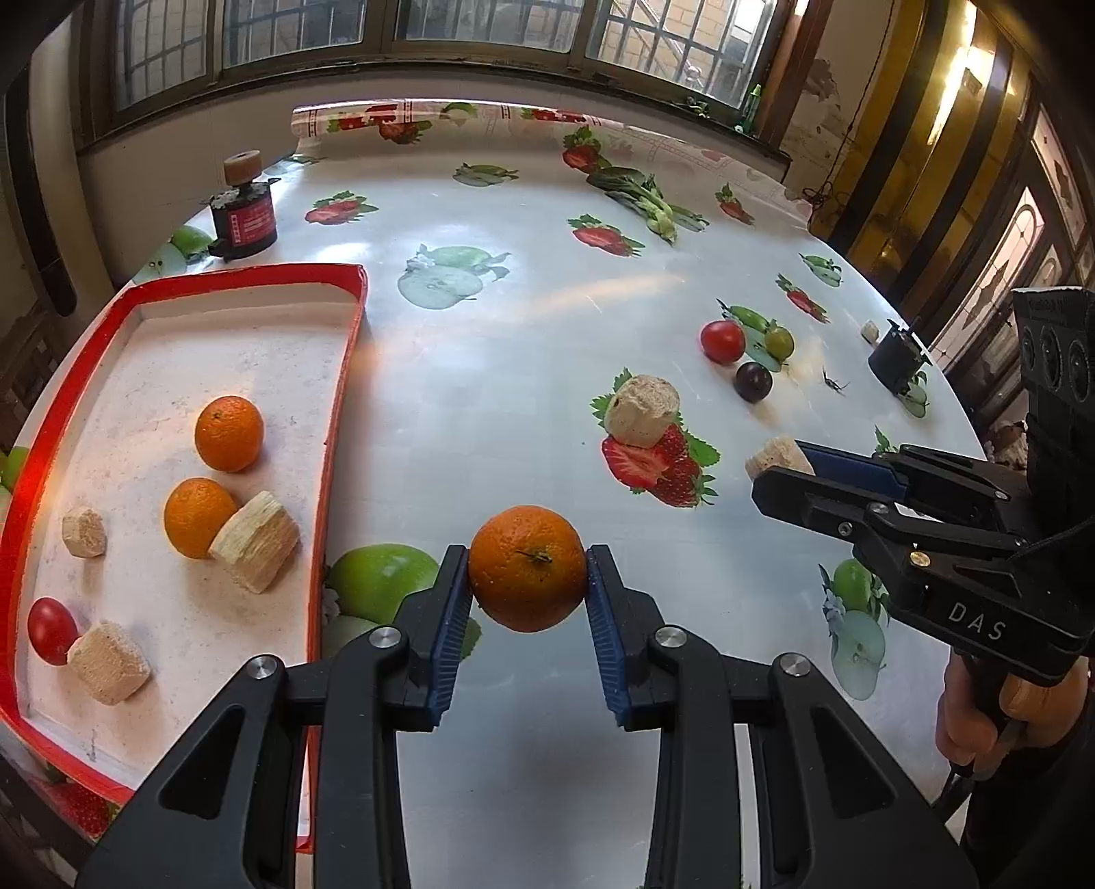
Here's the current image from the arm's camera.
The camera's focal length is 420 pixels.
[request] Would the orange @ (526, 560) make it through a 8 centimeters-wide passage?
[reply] yes
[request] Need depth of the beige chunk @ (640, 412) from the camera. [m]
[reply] ~0.21 meters
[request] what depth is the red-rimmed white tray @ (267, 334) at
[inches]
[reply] ~9 inches
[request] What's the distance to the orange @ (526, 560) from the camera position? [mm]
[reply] ~106 millimeters
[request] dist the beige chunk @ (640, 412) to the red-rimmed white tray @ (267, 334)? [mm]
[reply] ~227 millimeters
